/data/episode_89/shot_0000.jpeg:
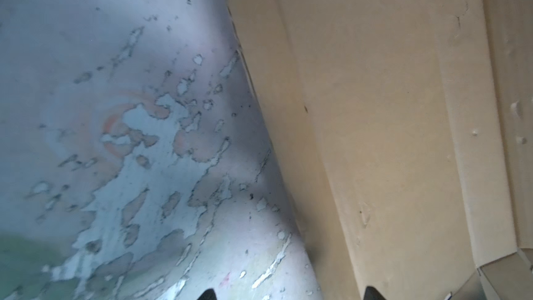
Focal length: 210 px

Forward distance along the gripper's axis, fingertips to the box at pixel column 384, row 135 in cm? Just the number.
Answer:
9.1
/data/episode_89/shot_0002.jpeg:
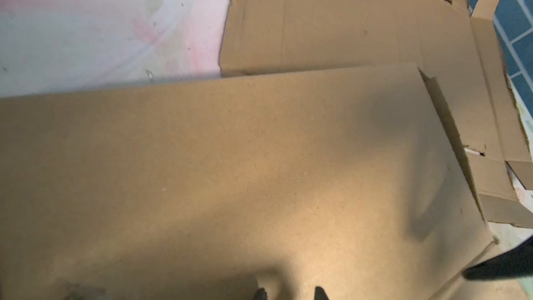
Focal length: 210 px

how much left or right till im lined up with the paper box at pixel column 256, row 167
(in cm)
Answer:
left 1.5
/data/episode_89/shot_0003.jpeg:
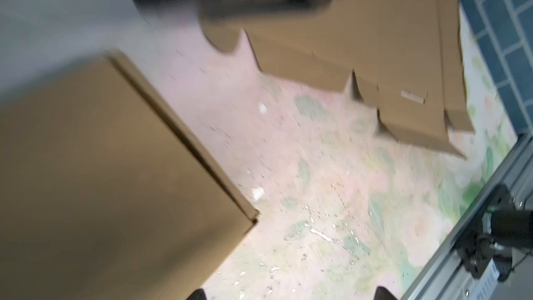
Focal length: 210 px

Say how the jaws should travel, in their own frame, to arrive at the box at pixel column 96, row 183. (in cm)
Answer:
left 12.4, up 2.3, forward 6.0
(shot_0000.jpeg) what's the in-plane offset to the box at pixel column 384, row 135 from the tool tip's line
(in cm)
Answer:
right 7.5, up 4.3
